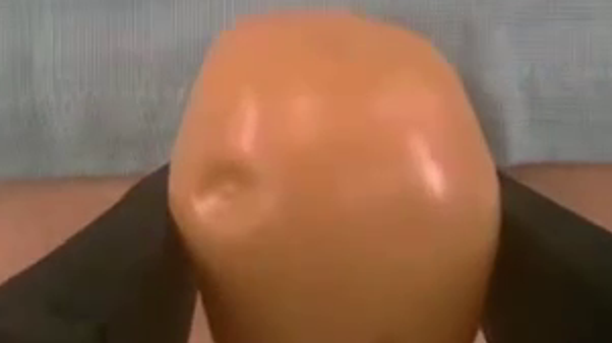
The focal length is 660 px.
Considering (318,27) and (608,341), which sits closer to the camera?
(608,341)

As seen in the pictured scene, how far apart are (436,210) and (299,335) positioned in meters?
0.02

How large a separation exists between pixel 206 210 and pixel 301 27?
0.092 ft

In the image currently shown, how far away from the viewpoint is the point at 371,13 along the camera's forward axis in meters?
0.10

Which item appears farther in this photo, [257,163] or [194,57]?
[194,57]

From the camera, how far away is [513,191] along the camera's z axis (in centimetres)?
9.8

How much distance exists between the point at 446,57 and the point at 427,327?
0.04 meters

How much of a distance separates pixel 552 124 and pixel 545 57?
11mm

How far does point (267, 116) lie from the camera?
0.08 metres

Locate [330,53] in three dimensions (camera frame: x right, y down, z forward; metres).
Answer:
(0.003, -0.016, 0.086)

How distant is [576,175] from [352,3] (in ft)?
0.15

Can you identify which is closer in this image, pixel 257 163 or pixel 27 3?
pixel 257 163

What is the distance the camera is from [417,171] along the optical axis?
8.2cm

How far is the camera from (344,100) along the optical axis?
0.08 meters

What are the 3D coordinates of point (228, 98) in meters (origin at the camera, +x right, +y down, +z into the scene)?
(-0.010, -0.010, 0.085)

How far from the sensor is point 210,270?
86 mm

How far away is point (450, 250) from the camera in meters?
0.08

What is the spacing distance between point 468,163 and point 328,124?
1.9 cm

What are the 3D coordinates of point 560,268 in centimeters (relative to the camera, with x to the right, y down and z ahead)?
(2.9, 1.1, 7.8)

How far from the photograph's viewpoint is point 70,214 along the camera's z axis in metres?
0.11

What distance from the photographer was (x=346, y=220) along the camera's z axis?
0.267 feet
